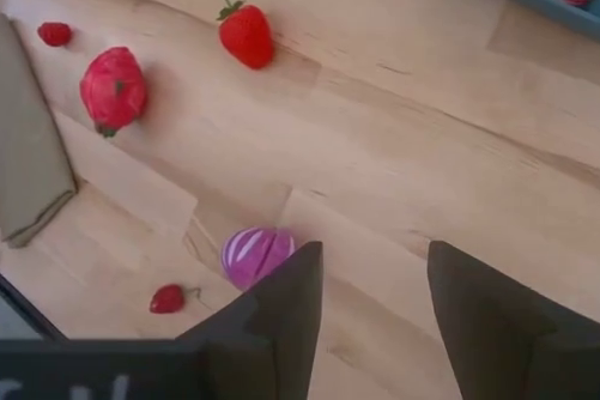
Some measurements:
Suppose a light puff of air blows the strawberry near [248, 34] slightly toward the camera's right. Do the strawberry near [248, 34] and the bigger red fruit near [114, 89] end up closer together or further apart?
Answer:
Further apart
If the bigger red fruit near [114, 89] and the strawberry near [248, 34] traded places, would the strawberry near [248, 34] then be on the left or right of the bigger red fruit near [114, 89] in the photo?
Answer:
Left
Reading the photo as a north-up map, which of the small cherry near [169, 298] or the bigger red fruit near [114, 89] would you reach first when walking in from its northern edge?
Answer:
The bigger red fruit
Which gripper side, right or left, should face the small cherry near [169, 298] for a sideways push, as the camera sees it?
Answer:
Left
